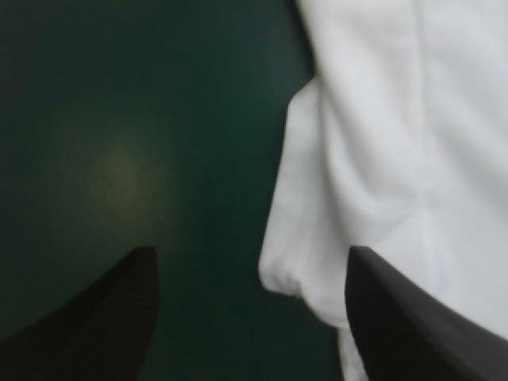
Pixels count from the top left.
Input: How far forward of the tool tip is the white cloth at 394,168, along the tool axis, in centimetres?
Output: 6.2 cm
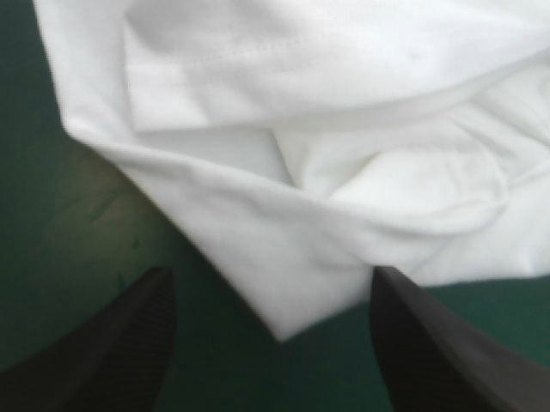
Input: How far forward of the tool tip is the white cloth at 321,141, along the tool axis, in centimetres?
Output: 2.2 cm
